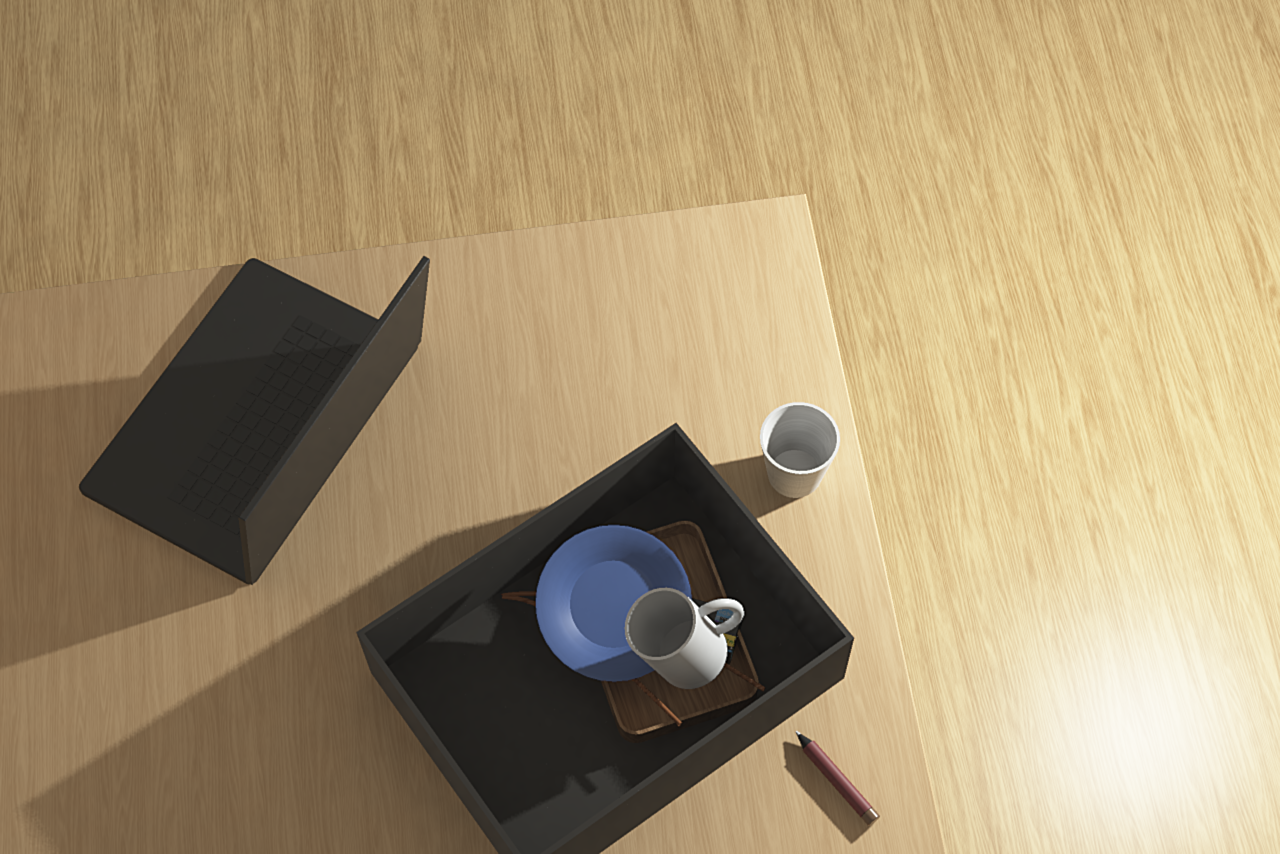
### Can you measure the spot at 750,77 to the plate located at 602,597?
140 centimeters

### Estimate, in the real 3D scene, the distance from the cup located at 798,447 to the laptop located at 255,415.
61 centimeters

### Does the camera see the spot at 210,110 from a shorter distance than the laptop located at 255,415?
no

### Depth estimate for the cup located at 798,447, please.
225 centimeters

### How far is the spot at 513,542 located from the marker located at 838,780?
41 centimeters

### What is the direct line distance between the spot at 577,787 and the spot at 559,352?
51 centimeters

